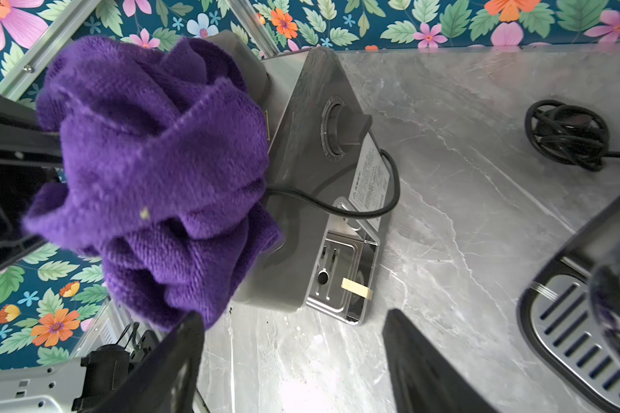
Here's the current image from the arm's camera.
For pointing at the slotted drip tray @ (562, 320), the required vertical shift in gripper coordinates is down.
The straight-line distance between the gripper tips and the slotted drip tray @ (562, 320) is 31.6 cm.
